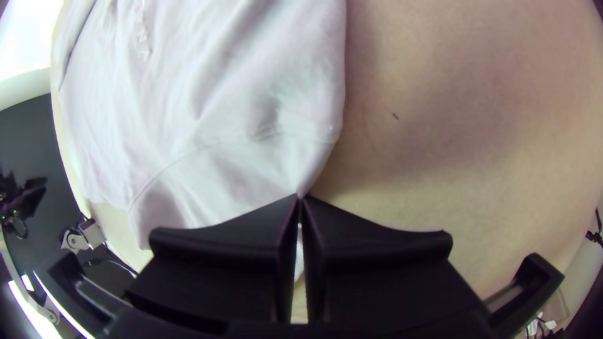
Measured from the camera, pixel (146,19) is 4.6 in away.
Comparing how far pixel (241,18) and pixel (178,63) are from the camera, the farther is pixel (178,63).
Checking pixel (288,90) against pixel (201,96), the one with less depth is pixel (288,90).
